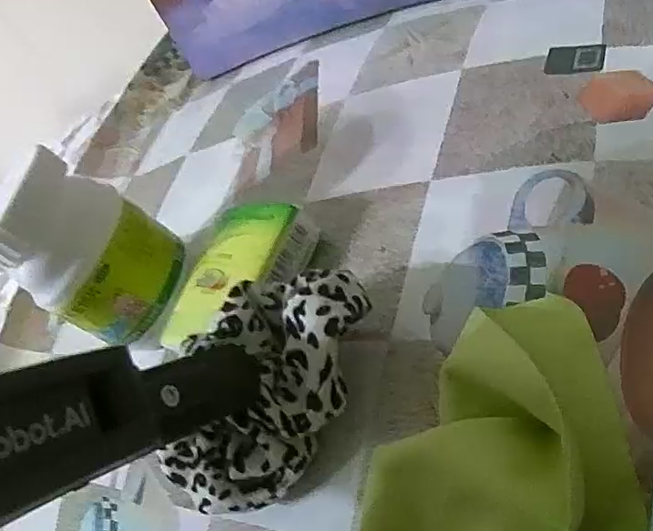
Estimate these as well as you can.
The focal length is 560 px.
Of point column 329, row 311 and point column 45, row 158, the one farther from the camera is point column 45, row 158.
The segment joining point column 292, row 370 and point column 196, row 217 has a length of 0.164 m.
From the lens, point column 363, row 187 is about 0.230 m away.
